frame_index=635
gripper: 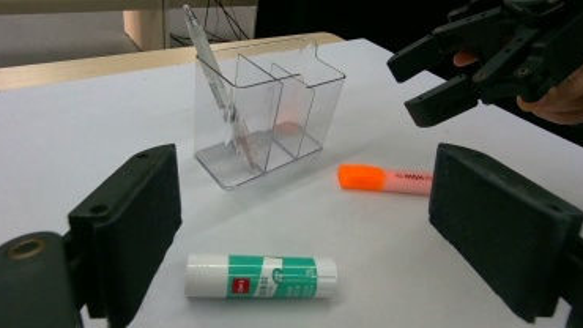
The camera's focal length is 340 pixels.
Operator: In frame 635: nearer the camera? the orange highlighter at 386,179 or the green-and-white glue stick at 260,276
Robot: The green-and-white glue stick.
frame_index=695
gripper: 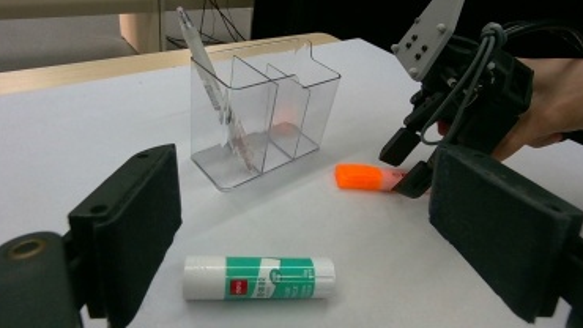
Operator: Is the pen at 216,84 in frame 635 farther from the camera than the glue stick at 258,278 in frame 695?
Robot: Yes.
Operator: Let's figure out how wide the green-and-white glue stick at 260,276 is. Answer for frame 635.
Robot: 26 millimetres.
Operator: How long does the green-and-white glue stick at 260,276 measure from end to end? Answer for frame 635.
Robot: 94 millimetres.
